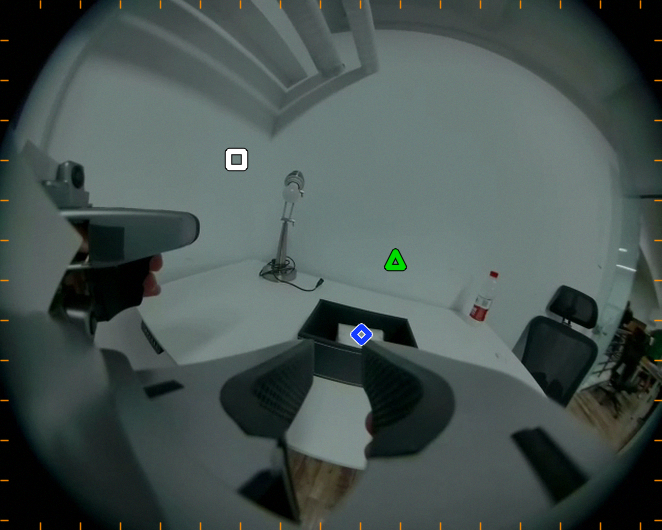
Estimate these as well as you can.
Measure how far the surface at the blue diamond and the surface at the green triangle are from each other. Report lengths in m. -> ~0.434m
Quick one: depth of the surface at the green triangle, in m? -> 0.639m, roughly.
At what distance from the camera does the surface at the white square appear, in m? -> Around 0.582m.
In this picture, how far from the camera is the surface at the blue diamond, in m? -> Estimated at 0.291m.
